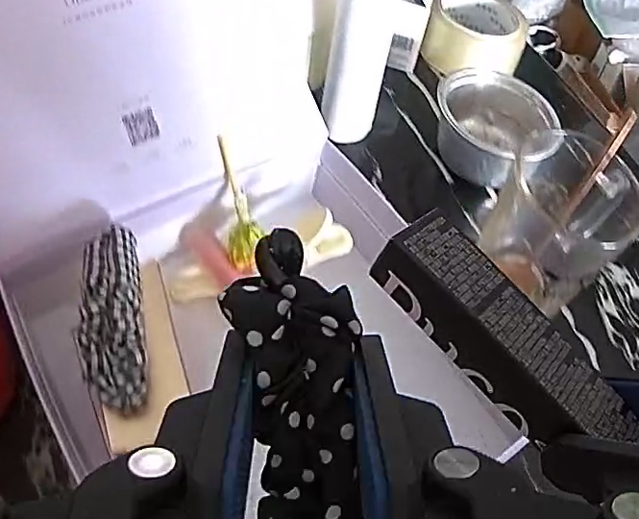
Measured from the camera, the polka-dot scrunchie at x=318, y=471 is 0.108 meters away.
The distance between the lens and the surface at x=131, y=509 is 0.071 meters.
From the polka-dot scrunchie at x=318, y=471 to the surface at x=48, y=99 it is 0.278 meters.
